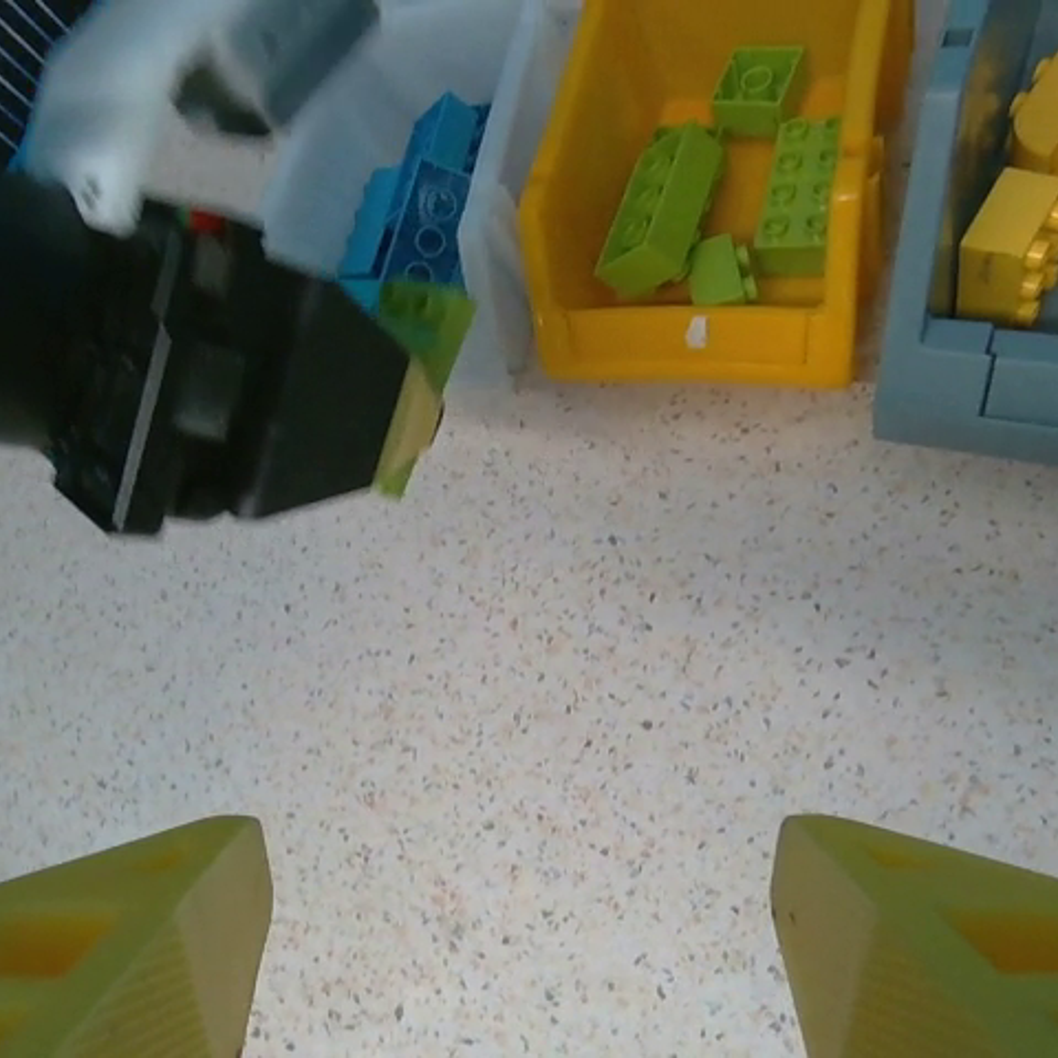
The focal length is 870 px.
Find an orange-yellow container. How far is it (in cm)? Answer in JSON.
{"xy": [646, 65], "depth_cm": 38.6}
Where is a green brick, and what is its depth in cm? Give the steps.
Position in the image: (759, 93)
Edges: (715, 92), (803, 92)
Apparent span = 803 - 715 = 88 px
Real span ≈ 3.7 cm
Distance = focal length * real span / apparent span = 870 * 3.7 / 88 = 36.6 cm
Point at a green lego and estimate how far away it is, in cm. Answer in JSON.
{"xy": [675, 175], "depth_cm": 34.9}
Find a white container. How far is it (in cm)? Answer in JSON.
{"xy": [481, 38], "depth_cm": 39.8}
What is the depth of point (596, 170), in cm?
35.4
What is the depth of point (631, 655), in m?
0.32
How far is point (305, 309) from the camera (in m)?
0.19
